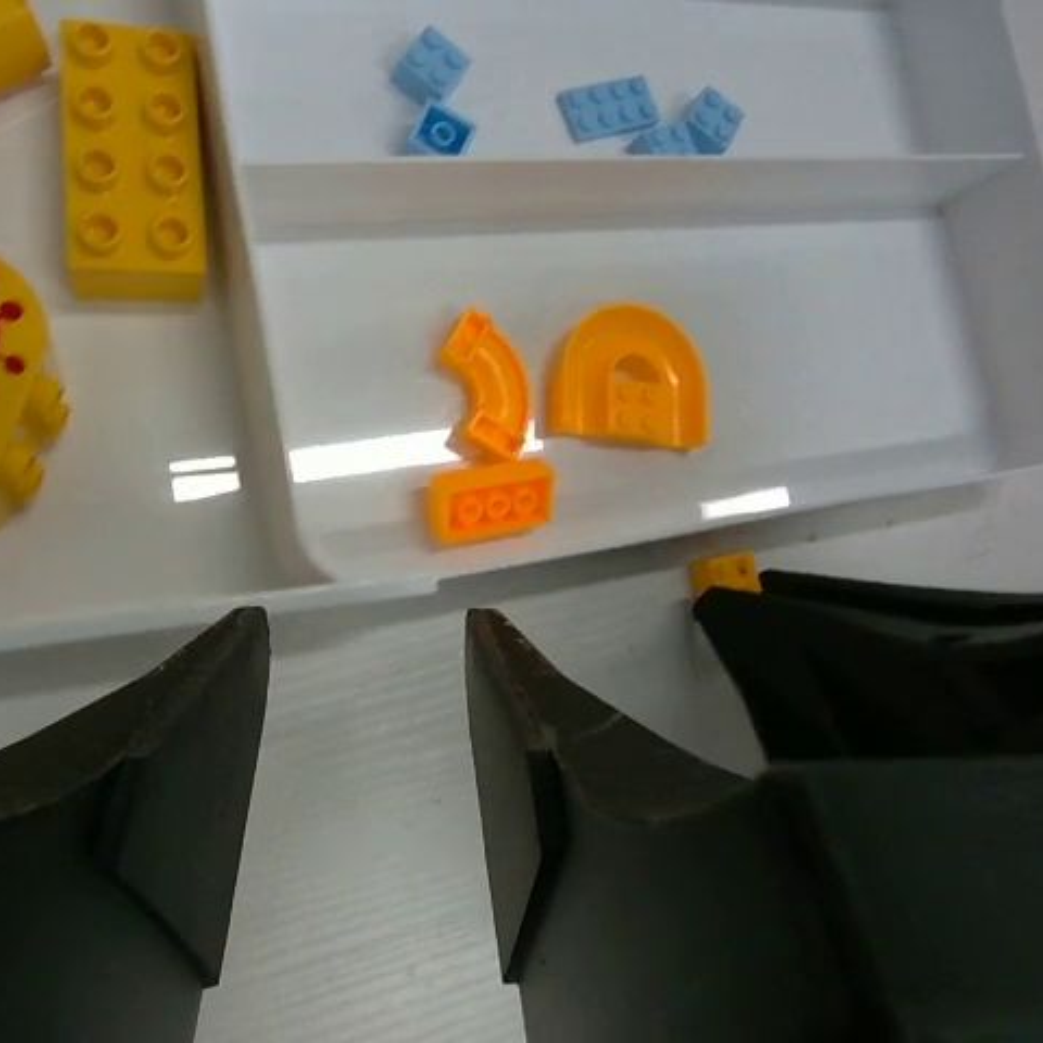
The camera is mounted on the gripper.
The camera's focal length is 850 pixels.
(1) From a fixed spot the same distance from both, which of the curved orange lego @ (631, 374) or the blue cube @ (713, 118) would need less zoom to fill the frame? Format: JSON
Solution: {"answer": "the curved orange lego"}
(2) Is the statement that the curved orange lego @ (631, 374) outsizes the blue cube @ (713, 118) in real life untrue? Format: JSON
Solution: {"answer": "no"}
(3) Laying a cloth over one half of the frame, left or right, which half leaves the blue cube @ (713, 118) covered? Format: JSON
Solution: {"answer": "right"}
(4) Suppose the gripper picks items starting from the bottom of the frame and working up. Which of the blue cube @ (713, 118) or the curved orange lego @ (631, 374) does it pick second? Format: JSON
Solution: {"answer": "the blue cube"}
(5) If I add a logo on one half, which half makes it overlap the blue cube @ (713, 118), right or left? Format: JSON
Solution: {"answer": "right"}
